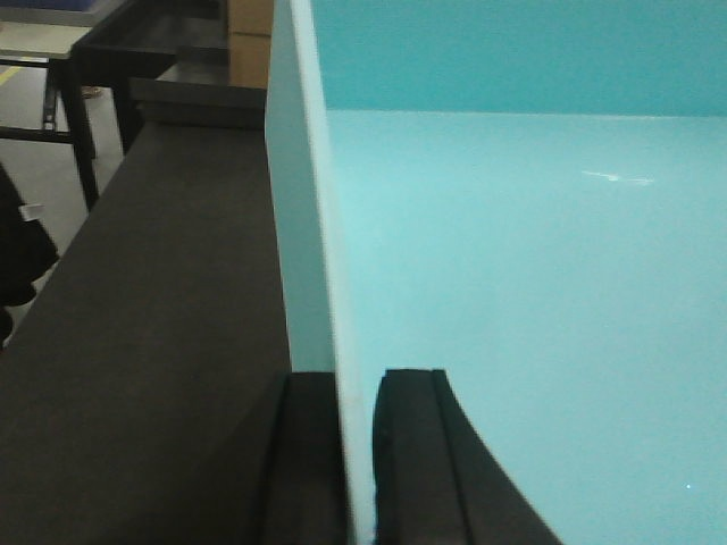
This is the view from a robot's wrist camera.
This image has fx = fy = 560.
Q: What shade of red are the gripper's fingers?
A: They aren't red; they're black
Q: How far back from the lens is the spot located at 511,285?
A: approximately 0.233 m
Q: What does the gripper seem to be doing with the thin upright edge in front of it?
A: It seems to be gripping, or about to grip, the edge between its two dark fingers.
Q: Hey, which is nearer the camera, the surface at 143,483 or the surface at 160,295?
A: the surface at 143,483
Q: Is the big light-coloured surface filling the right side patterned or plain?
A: Plain, with no pattern
